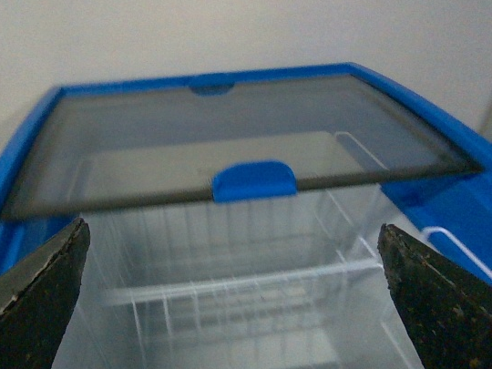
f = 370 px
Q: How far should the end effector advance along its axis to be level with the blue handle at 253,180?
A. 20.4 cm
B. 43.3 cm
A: A
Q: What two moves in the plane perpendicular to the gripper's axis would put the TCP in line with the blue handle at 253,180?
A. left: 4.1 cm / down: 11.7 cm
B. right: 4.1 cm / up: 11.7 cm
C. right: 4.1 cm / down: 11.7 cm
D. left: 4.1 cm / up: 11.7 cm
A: C
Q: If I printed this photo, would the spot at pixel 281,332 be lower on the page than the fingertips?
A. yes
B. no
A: A
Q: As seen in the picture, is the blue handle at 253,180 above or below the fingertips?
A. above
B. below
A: A
